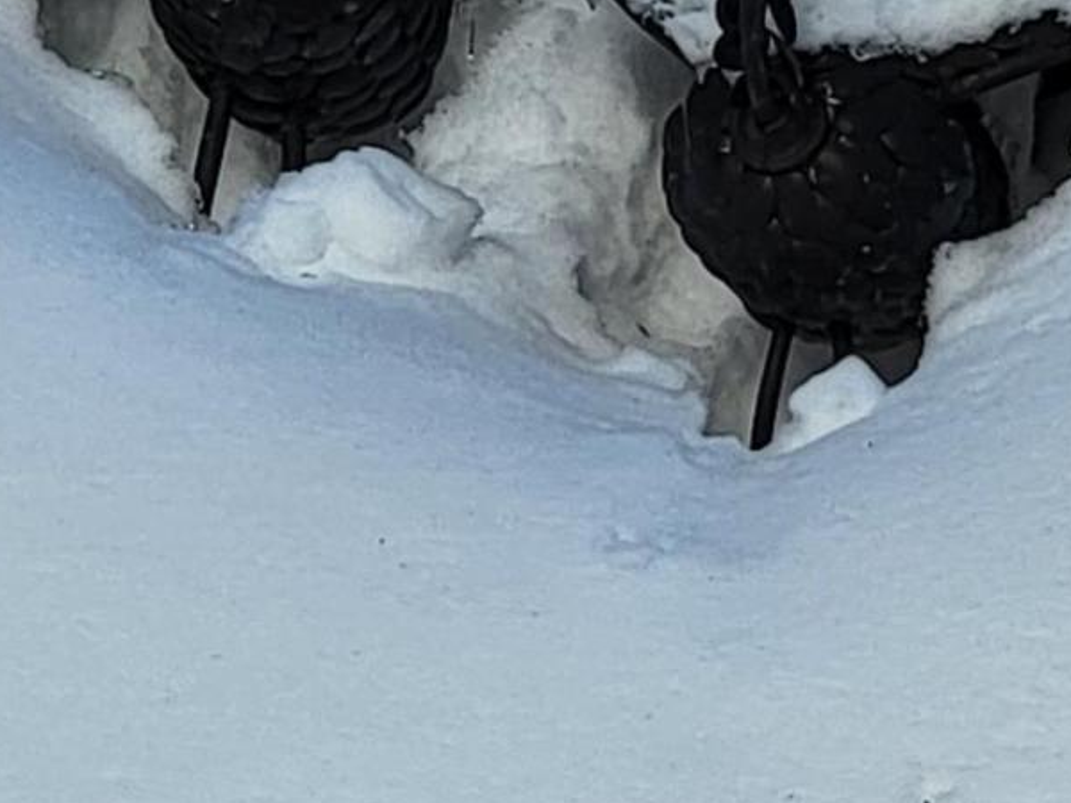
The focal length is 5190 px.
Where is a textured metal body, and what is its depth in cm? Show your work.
Position in the image: (832, 193)
Edges: (664, 190), (1007, 198)
Size in the image = sqrt((1007 - 664)^2 + (198 - 190)^2) = 343 px
Physical size: about 22.6 cm
Depth = focal length * physical size / size in the image = 5190 * 22.6 / 343 = 342.0 cm
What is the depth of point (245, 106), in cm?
367.9
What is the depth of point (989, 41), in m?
3.428
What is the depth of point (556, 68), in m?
3.725
